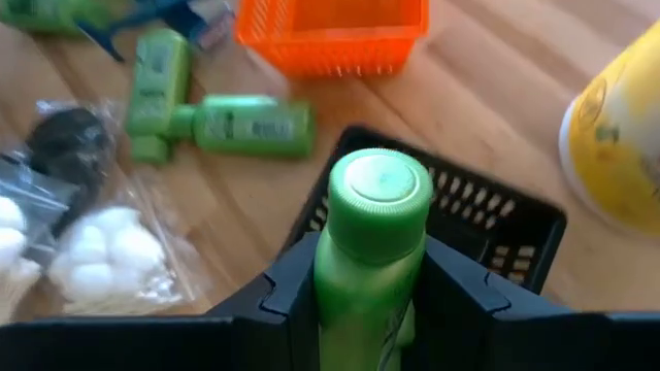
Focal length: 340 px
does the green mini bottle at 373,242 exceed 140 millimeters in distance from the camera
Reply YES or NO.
NO.
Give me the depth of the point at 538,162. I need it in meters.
Maybe 0.208 meters.
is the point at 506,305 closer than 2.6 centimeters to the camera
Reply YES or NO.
NO.
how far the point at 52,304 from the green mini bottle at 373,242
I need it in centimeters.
My estimate is 27.3 centimeters.
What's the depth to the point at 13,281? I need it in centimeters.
I'd say 20.9 centimeters.
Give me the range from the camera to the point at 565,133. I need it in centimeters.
The point at 565,133 sits about 19.8 centimeters away.
